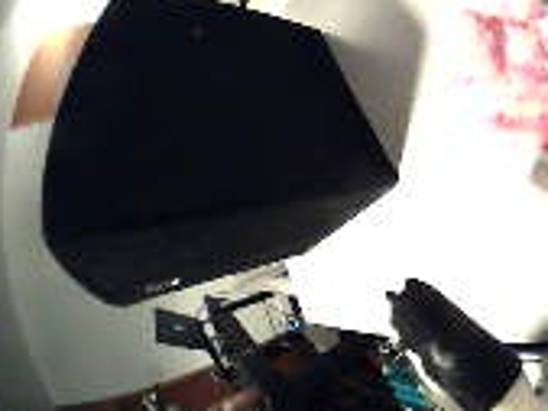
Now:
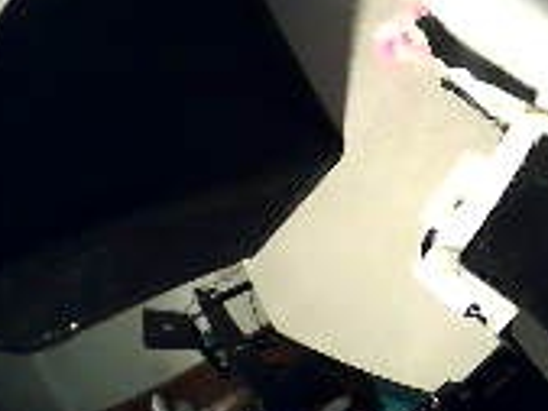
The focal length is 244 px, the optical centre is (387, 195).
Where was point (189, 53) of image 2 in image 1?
[318, 119]
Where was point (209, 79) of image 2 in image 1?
[333, 138]
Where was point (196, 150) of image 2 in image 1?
[336, 176]
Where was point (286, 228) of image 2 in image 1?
[344, 231]
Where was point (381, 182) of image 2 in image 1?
[418, 201]
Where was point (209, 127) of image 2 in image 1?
[339, 165]
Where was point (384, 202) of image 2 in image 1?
[418, 212]
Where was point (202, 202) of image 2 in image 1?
[337, 201]
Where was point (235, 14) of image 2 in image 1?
[332, 91]
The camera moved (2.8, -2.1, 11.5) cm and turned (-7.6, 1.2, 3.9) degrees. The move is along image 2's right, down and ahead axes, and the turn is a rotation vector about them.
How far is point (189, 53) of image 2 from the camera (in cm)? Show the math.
In image 1: (318, 119)
Lens distortion: too large to triangulate
Estimated depth ≈ 9.3 cm
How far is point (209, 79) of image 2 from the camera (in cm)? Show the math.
In image 1: (333, 138)
Lens distortion: too large to triangulate
Estimated depth ≈ 9.7 cm
